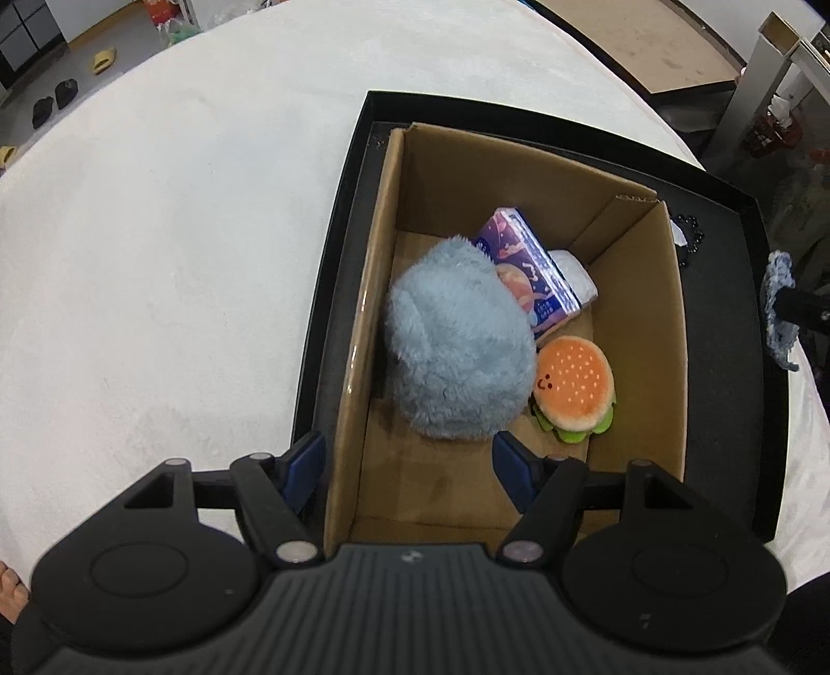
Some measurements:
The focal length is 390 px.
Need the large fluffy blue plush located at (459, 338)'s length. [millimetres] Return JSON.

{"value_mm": 98}

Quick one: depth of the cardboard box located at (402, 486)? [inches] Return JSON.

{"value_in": 8.3}

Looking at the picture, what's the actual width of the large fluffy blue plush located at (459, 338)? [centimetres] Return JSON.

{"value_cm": 6.6}

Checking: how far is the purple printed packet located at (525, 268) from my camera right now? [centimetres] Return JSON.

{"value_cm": 19.6}

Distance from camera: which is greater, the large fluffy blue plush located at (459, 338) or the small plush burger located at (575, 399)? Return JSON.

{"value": "small plush burger"}

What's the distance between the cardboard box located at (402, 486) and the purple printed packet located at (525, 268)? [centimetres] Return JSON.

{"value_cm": 13.9}

